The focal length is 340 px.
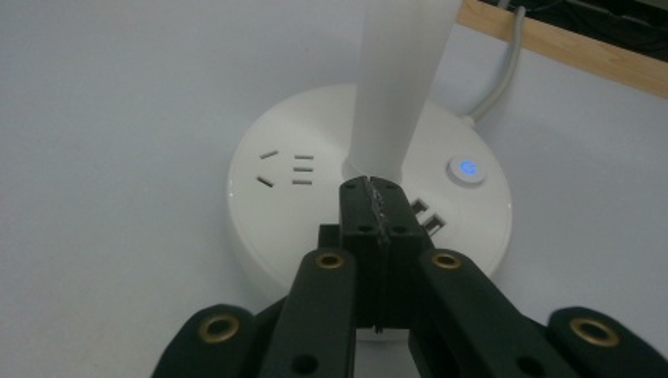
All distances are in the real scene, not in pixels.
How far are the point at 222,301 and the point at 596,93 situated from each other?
10.68 inches

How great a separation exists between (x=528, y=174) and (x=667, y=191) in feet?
0.253

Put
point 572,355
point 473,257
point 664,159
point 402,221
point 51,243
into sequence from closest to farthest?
point 572,355, point 402,221, point 473,257, point 51,243, point 664,159

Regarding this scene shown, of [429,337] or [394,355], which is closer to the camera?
[429,337]

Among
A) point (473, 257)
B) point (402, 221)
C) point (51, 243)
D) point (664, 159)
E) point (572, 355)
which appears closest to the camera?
point (572, 355)

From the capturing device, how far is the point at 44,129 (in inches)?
7.03

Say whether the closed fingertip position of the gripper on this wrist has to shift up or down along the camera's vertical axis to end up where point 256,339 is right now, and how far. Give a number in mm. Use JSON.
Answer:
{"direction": "down", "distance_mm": 18}

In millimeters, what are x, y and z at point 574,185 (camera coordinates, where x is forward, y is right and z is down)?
(185, 131, -2)

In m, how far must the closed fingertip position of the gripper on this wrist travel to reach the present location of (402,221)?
0.032

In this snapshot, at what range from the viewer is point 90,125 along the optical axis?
0.600 ft

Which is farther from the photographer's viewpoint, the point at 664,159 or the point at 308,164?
the point at 664,159

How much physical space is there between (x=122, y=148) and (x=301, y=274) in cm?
15.3

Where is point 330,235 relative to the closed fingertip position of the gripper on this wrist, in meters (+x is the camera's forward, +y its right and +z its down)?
(-0.021, -0.010, 0.006)

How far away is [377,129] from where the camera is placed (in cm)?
10.3

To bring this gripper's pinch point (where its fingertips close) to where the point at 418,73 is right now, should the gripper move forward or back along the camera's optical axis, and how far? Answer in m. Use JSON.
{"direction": "back", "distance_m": 0.020}

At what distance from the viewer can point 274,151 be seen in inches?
5.65

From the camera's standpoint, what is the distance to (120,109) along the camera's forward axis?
191mm

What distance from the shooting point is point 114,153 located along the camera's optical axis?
173 mm

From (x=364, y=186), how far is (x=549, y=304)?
0.349 ft

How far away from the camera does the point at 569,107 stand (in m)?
0.224

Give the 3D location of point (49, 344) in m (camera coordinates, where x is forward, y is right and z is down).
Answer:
(0.122, -0.102, 0.056)

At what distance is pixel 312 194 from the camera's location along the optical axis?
133 millimetres

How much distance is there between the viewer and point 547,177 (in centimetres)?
18.7

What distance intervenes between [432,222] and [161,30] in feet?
0.745

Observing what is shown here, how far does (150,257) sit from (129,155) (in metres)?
0.061

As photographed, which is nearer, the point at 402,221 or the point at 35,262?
the point at 402,221

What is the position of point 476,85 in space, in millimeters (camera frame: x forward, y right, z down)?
(230, 97, -69)
